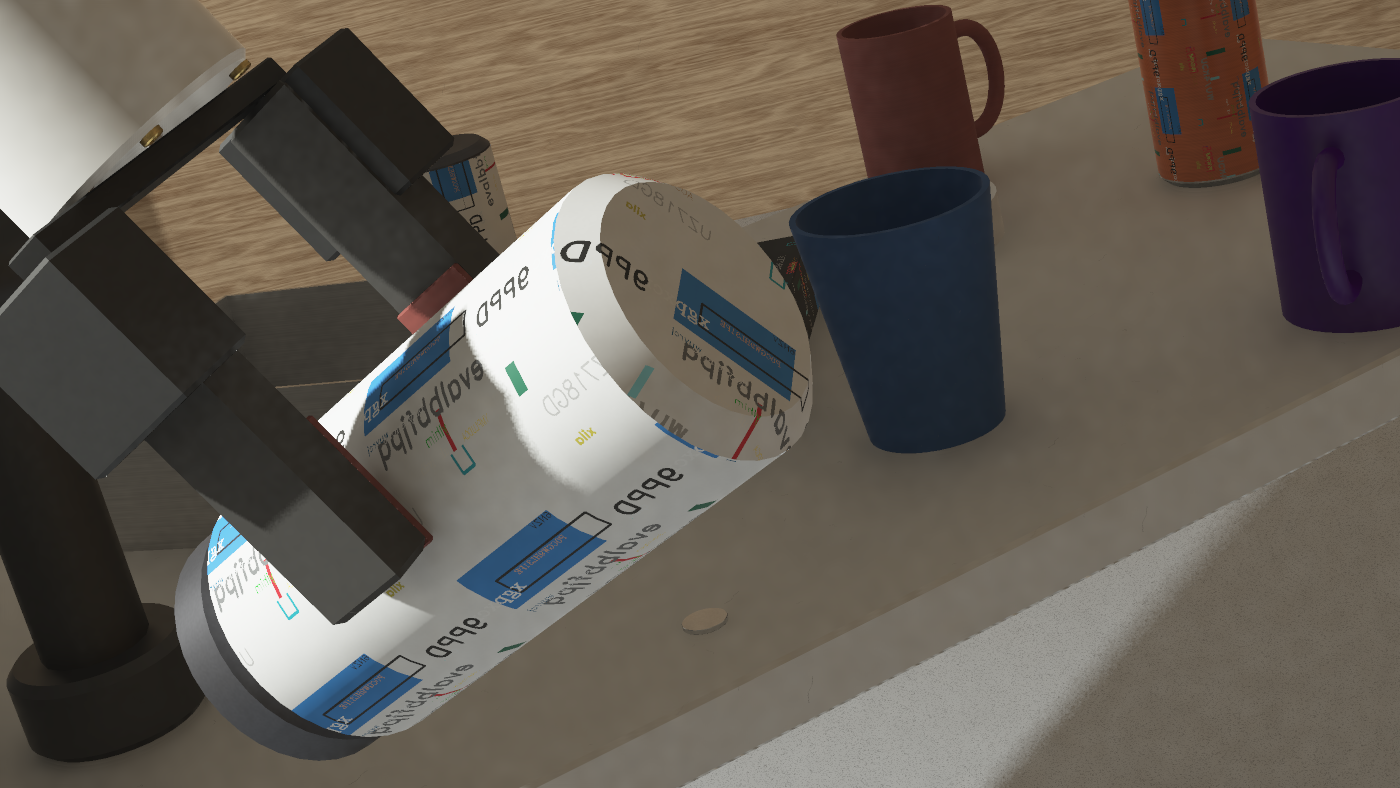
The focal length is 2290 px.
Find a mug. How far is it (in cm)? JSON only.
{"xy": [1333, 193], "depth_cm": 95.5}
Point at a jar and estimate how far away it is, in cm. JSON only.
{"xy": [518, 462], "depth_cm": 42.6}
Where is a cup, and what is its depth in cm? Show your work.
Position in the image: (911, 302)
Opposite edges: (886, 174), (914, 452)
Span in pixels = sqrt((914 - 886)^2 + (452 - 174)^2) = 279 px
Actual span: about 12.8 cm
Depth = focal length * actual span / span in pixels = 2290 * 12.8 / 279 = 105.1 cm
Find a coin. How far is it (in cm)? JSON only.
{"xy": [705, 621], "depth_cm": 88.8}
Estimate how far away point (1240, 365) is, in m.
1.00
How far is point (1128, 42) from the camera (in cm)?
396.5
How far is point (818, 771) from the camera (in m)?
2.23
